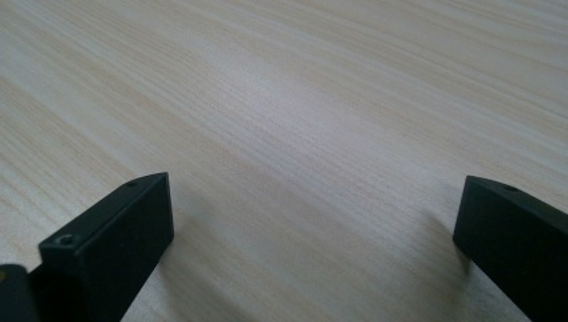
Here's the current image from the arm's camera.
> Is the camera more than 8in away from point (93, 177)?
No.
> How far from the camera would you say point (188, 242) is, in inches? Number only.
3.8
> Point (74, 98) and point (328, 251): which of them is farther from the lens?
point (74, 98)
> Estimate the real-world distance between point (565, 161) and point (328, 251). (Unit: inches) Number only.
3.8
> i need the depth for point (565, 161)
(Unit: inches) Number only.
4.2
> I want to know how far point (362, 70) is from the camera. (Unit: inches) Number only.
5.1
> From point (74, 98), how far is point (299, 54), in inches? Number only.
3.9
